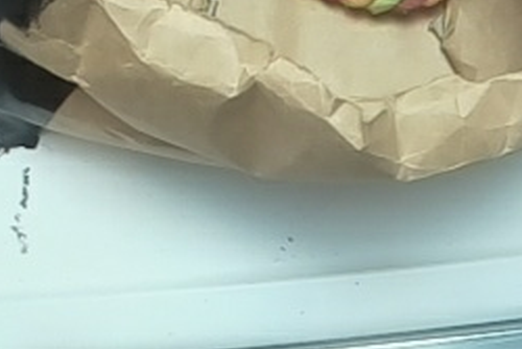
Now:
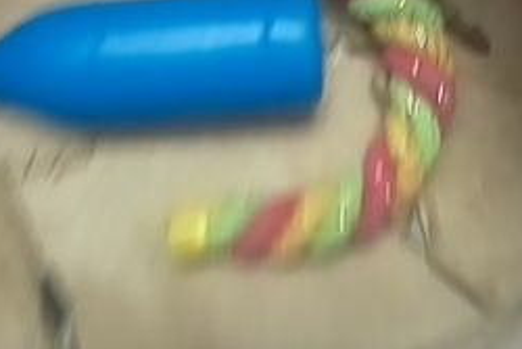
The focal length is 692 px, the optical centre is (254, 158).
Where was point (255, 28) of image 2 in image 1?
out of view
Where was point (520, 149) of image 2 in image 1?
out of view
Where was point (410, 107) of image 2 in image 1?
out of view
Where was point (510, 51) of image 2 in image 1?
out of view
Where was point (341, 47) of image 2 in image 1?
out of view
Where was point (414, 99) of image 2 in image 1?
out of view
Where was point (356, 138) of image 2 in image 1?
out of view
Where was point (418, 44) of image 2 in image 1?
out of view
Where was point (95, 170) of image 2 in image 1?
out of view
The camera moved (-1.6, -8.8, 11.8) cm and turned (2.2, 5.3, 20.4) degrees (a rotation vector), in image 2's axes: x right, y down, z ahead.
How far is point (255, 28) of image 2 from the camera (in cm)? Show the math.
Same point in image 1: out of view, so can't triangulate
Estimated depth ≈ 17.4 cm
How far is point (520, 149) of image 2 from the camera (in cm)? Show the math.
Same point in image 1: out of view, so can't triangulate
Estimated depth ≈ 19.5 cm
